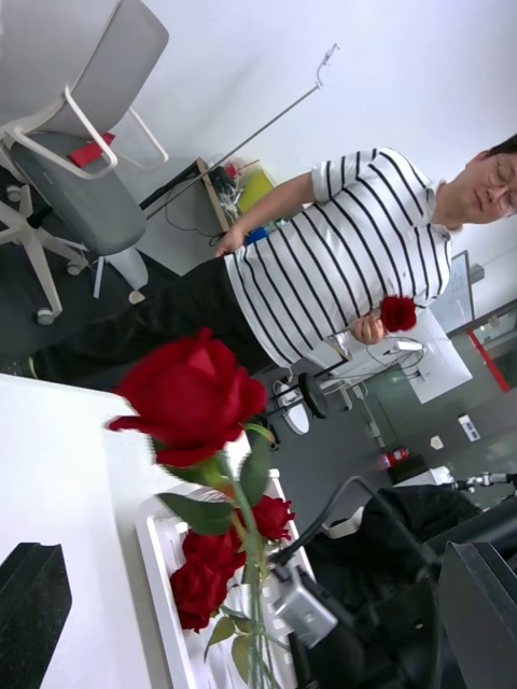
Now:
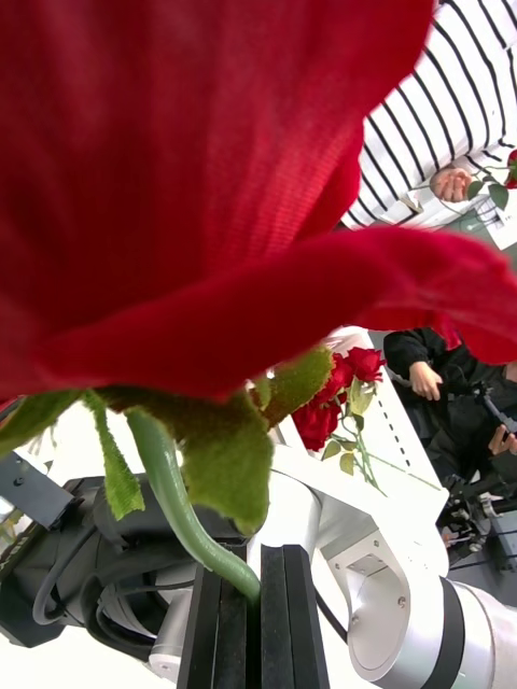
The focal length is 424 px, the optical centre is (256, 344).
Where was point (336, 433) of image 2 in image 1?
[228, 605]
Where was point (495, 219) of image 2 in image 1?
[417, 374]
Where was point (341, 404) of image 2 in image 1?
[237, 567]
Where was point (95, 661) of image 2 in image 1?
out of view
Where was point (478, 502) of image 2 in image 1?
out of view
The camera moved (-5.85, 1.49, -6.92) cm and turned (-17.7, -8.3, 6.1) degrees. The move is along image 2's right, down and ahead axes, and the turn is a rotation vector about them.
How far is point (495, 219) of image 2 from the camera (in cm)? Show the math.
Match in image 1: (417, 374)
Lens distortion: small
Corrected for the turn = (417, 374) rotated by (17.7, 8.3, -6.1) degrees = (495, 215)
Disparity in y = 215 - 219 = -4 px, too small to triangulate
Depth ~ 315.6 cm
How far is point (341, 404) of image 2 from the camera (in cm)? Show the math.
Match in image 1: (237, 567)
Lens distortion: small
Corrected for the turn = (237, 567) rotated by (17.7, 8.3, -6.1) degrees = (313, 418)
Disparity in x = 313 - 341 = -28 px
Pixels from centre = 313 - 256 = 57 px
Depth = (focal length * move right - pixels from centre * move ahead) / disparity = (424 * (-5.85) - 57 * (-6.92)) / (-28) = (-2480.4 - (-394.44)) / (-28) = -2085.96 / (-28) = 74.5 cm
